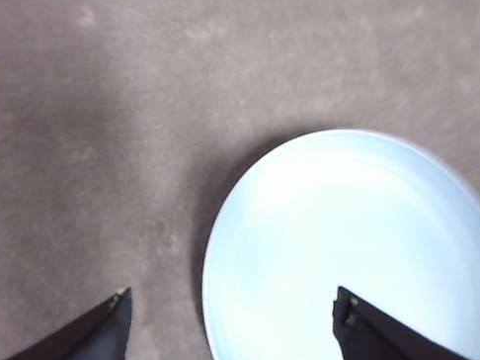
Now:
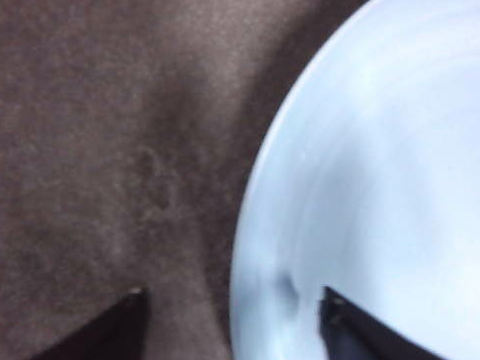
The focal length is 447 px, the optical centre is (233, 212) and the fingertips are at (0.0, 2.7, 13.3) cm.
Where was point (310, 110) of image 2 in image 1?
[242, 200]
